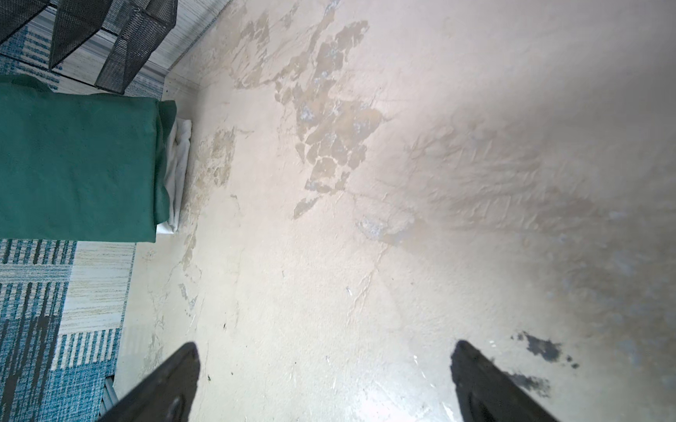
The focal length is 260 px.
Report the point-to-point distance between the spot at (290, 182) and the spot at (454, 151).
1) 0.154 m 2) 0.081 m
1)

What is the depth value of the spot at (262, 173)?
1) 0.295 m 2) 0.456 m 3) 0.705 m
1)

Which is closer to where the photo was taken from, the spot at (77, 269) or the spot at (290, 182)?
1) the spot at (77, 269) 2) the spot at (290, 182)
2)

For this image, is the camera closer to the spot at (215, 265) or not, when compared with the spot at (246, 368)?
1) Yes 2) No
2)

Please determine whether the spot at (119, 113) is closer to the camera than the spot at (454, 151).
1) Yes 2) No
2)

